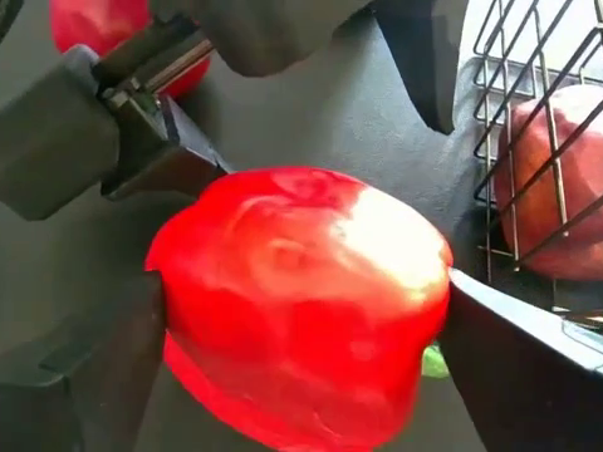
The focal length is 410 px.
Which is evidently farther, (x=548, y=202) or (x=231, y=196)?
(x=548, y=202)

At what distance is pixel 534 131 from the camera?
15.1cm

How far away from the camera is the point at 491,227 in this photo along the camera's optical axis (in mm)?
158

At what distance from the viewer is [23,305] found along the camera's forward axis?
118 millimetres

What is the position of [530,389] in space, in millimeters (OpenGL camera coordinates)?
(40, -29, -74)

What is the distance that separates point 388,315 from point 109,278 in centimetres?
9.0

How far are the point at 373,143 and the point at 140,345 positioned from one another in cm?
11.6

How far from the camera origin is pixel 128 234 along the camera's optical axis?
0.133 metres

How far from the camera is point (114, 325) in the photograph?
7.1 cm

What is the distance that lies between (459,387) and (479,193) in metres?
0.089

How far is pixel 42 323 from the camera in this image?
11.8 cm

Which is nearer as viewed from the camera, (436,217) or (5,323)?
(5,323)

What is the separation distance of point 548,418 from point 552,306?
9.1cm

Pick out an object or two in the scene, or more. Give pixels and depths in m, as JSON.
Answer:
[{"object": "red bell pepper", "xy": [298, 301], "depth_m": 0.083}]

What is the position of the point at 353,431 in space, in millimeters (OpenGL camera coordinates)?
(11, -44, -87)

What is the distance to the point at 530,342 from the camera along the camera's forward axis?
0.074 m

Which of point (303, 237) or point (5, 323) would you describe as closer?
point (303, 237)

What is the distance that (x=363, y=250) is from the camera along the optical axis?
0.087 metres
